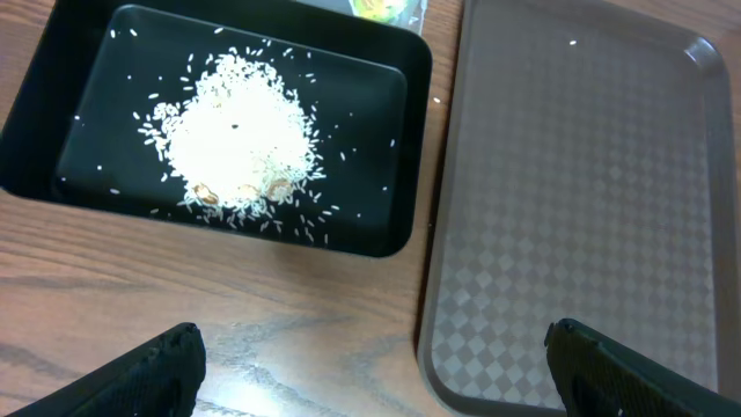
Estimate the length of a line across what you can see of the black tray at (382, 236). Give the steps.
Physical span ≈ 27.3 cm
Edge pixels: (25, 76), (420, 144)
Apparent span = √((420 − 25)² + (144 − 76)²) = 401 px
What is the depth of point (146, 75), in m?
0.296
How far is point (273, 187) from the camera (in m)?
0.295
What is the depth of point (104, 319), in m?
0.260
